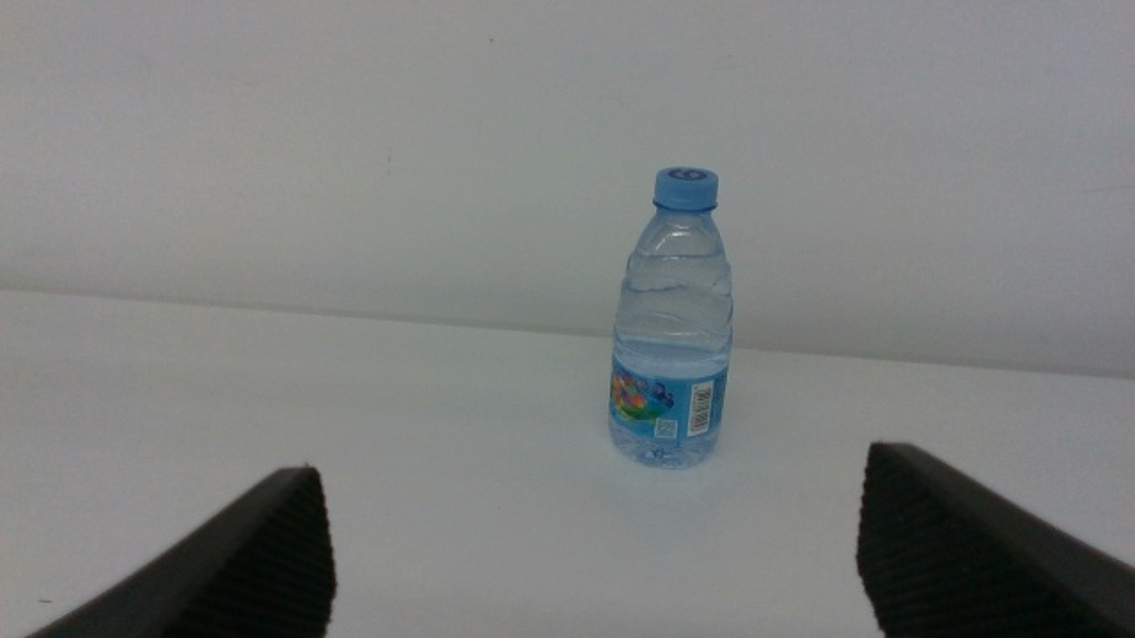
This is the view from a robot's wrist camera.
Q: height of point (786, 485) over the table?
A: About 0 millimeters
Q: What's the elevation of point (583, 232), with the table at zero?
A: About 67 millimeters
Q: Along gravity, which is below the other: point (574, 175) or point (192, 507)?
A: Point (192, 507)
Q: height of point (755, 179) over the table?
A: About 122 millimeters
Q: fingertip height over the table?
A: About 200 millimeters
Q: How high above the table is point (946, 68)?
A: About 213 millimeters
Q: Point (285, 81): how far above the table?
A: About 169 millimeters
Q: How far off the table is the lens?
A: About 279 millimeters
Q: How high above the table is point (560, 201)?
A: About 91 millimeters
